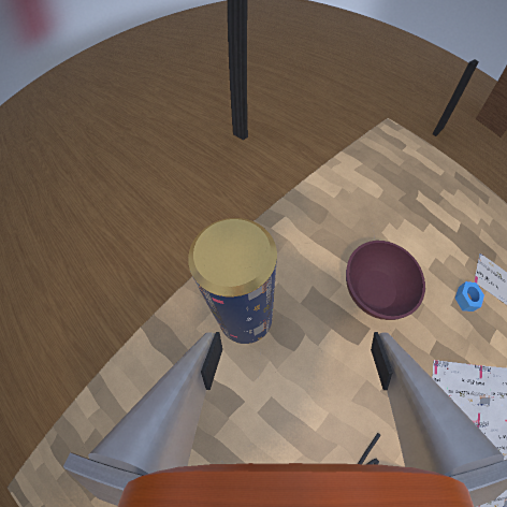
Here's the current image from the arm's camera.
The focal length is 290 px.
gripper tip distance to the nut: 0.295 metres.
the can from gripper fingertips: 0.054 metres.
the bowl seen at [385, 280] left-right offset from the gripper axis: Right 0.099 metres.
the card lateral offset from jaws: Right 0.283 metres.
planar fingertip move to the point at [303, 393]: Right 0.007 metres; down 0.132 metres.
